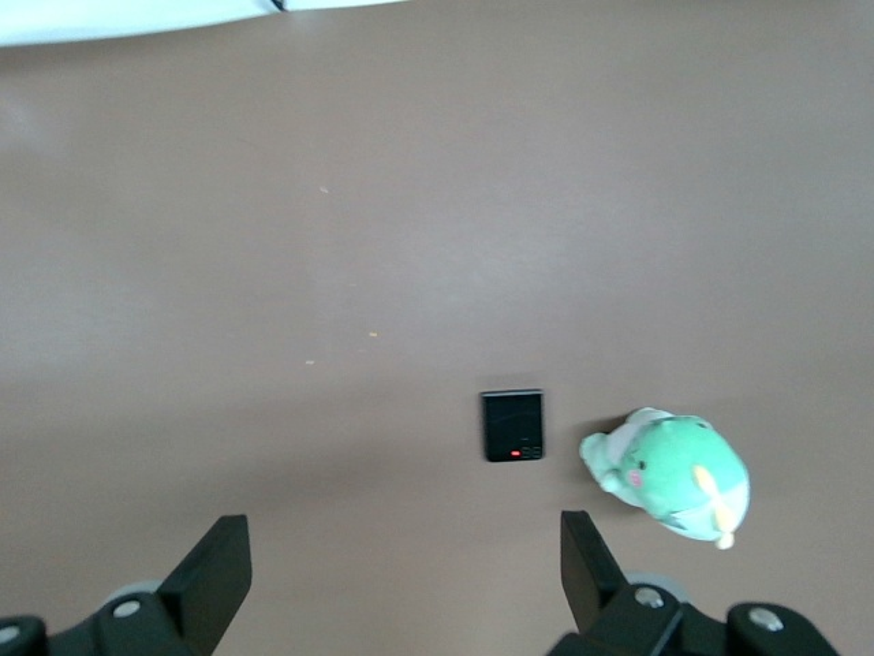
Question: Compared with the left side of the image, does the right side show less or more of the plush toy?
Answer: More.

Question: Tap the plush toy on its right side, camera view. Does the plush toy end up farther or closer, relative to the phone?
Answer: Closer.

